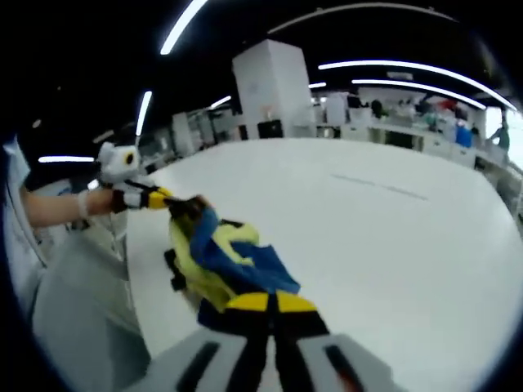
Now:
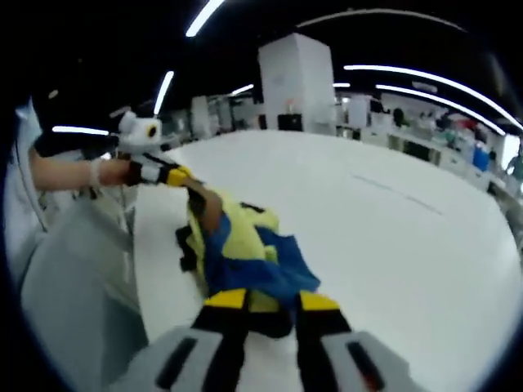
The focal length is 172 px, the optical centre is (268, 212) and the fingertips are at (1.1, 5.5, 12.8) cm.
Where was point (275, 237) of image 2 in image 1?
[254, 249]
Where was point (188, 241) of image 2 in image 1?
[175, 262]
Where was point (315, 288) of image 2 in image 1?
[296, 292]
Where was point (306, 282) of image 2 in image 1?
[287, 287]
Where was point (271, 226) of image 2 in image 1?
[251, 239]
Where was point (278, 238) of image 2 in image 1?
[256, 250]
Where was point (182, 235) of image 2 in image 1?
[170, 257]
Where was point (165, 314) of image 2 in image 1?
[164, 332]
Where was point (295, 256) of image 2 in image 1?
[274, 264]
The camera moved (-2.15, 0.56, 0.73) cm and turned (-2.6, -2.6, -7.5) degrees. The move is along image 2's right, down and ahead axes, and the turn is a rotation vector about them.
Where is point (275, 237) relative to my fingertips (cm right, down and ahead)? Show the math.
Same point in image 1: (254, 249)
Lens distortion: small
With the camera's turn undone = (254, 249) rotated by (2.6, 2.6, 7.5) degrees = (258, 239)
Disparity in x = 258 - 275 = -17 px
Pixels from centre = 258 - 268 = -10 px
Depth = (focal length × move right - pixels from centre × move ahead) / disparity = (172 × (-2.15) - (-10) × 0.73) / (-17) = (-369.8 - (-7.3)) / (-17) = -362.5 / (-17) = 21.3 cm
Right of the camera = (x - centre x) × depth / focal length = (275 - 268) × 21.3 / 172 = 0.9 cm
Down from the camera = (y - centre y) × depth / focal length = (237 - 212) × 21.3 / 172 = 3.1 cm
From the fingertips = (right, down, depth) - fingertips = (0.9, 3.1, 21.3) - (1.1, 5.5, 12.8) = (-0.2, -2.4, 8.5) cm
Between the fingers? no
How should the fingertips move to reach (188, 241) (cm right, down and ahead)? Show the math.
Same point in image 1: (175, 262)
Lens distortion: too large to triangulate
Estimated depth ≈ 22.2 cm
Right of the camera ≈ -11.4 cm
Down from the camera ≈ 4.1 cm
From the fingertips = (right, down, depth) - fingertips = (-11.4, 4.1, 22.2) - (1.1, 5.5, 12.8) = (-12.5, -1.4, 9.4) cm
Between the fingers? no
